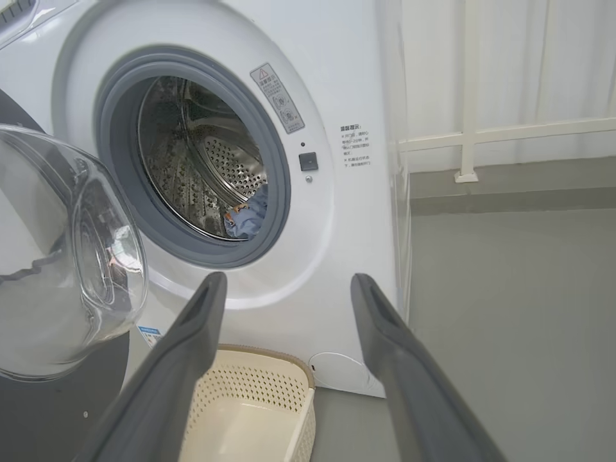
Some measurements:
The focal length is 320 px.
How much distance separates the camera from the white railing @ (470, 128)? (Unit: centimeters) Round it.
About 117 cm from the camera.

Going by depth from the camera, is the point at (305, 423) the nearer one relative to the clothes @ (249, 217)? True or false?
True

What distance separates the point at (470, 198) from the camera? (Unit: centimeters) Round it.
It's about 113 cm away.

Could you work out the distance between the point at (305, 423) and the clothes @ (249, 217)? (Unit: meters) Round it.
Straight line: 0.35 m.

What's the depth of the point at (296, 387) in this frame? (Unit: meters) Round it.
It's roughly 0.55 m from the lens.

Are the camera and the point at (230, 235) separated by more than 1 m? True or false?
False

